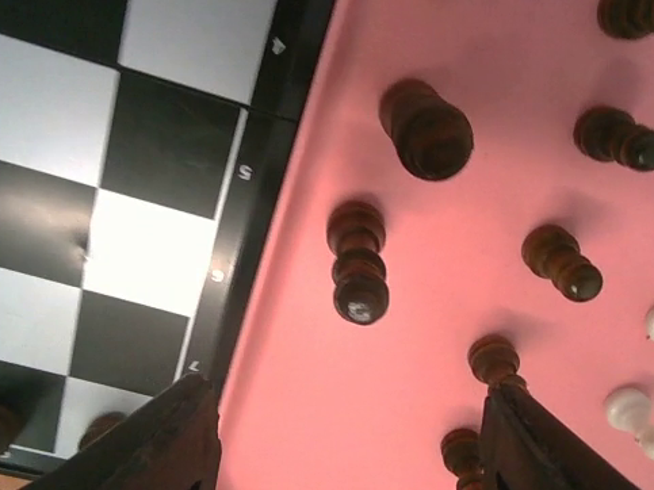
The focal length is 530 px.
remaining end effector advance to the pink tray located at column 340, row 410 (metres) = 0.066
